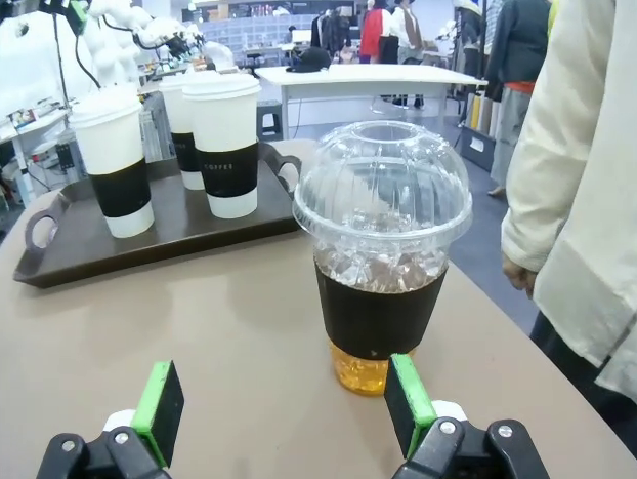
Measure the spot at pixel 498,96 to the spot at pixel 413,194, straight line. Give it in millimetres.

2726

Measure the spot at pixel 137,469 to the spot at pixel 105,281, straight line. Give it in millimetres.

353

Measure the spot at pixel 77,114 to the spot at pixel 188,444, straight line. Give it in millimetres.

350

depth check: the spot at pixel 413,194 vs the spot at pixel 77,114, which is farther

spot at pixel 77,114

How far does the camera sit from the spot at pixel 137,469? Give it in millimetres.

68

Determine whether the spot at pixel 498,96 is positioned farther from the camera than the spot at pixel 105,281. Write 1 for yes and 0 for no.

1

